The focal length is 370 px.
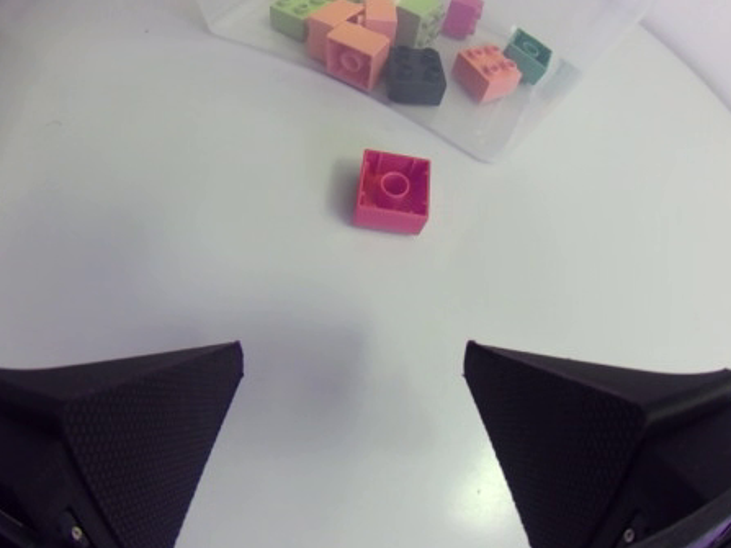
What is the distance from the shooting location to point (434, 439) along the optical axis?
152mm

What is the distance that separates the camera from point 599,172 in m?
0.211

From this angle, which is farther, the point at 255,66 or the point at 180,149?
the point at 255,66

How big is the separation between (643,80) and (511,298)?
0.315 m

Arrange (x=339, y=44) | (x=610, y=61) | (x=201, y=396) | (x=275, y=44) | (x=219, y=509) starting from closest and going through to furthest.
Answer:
(x=201, y=396)
(x=219, y=509)
(x=339, y=44)
(x=275, y=44)
(x=610, y=61)

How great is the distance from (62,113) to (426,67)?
0.248 metres

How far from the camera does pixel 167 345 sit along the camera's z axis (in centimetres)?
15.0

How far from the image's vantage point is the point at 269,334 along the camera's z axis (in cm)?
15.8

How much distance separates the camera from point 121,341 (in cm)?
14.7

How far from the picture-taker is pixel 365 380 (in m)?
0.157

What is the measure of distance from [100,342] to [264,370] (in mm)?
85

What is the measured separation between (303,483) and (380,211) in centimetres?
12.4

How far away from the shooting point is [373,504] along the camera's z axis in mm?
140

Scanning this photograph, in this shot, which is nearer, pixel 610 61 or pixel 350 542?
pixel 350 542

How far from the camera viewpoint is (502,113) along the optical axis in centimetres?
16.1

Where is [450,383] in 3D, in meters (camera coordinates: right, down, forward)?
(0.038, 0.050, 0.160)

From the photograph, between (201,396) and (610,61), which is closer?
(201,396)

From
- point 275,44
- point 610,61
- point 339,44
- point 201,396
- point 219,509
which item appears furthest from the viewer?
point 610,61

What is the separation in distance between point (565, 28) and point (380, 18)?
86 millimetres

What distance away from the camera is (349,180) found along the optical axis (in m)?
0.185

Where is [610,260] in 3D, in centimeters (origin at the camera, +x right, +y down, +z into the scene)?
(14.9, -0.6, 19.0)

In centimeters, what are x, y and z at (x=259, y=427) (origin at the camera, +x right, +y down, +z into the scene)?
(-4.5, 6.6, 14.5)

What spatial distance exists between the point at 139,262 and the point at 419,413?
0.493 ft
